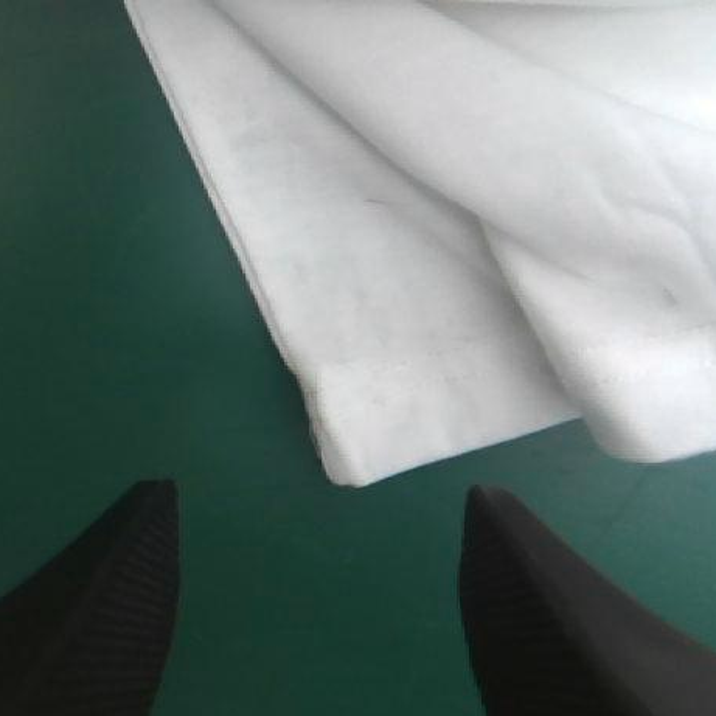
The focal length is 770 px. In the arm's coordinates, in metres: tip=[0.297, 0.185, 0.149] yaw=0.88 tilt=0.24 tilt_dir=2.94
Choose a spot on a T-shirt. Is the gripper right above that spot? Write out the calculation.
T-shirt: pixel (345, 443)
Going straight down, the gripper lands at: (345, 442)
Error right in the picture ≈ 0.000 m
Error up in the picture ≈ 0.000 m
Picture right, in the arm's axes = (cos(yaw), sin(yaw)) = (cos(0.88), sin(0.88)) = (0.637, 0.771)
Picture up, in the arm's axes = (-sin(yaw), cos(yaw)) = (-0.771, 0.637)
Move = error right × picture right + error up × picture up = 0.000 × (0.637, 0.771) + 0.000 × (-0.771, 0.637) = (0.000, 0.000) m
Target = tip + move = (0.297, 0.185) + (0.000, 0.000) = (0.297, 0.185) m
Length of the move = √(0.000² + 0.000²) = 0.000 m
Lined up (within 0.02 m)? 0.000 < 0.02, so yes
